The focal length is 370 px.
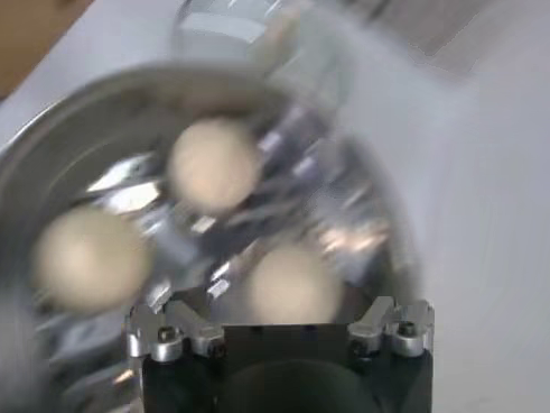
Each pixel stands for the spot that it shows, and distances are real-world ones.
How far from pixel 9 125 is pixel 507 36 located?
0.838 m

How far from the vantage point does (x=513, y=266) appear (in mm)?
604

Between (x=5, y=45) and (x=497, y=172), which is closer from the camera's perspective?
(x=497, y=172)

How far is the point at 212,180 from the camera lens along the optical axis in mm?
288

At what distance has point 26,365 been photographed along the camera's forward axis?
0.237 m

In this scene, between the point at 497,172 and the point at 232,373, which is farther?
the point at 497,172

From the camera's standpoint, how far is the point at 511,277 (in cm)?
59.8

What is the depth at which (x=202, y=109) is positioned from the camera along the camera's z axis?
1.040 ft

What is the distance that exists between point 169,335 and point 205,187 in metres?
0.157

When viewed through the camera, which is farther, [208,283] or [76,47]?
[76,47]

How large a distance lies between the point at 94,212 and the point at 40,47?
974mm

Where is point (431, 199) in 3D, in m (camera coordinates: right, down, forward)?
(0.255, -0.012, 0.605)

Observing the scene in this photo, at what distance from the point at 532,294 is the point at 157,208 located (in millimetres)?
597

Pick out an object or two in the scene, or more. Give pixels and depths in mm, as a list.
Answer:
- steamer (8,201): 228 mm

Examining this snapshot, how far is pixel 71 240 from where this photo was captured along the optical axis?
0.231m

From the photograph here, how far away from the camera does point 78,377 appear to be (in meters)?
0.249

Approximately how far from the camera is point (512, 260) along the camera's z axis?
607mm

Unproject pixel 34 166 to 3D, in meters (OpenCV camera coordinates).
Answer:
(-0.161, -0.027, 0.242)
